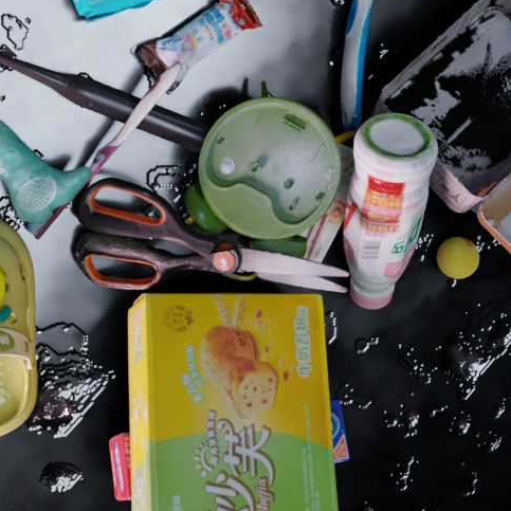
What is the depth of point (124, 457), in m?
0.830
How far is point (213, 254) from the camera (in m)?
0.769
